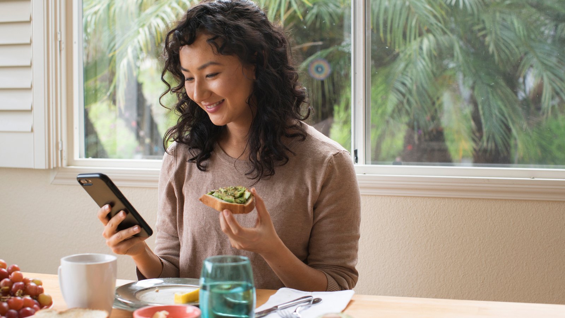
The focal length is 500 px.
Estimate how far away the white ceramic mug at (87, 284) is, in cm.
87.1
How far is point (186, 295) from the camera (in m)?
0.96
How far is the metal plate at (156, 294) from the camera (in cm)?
107.2
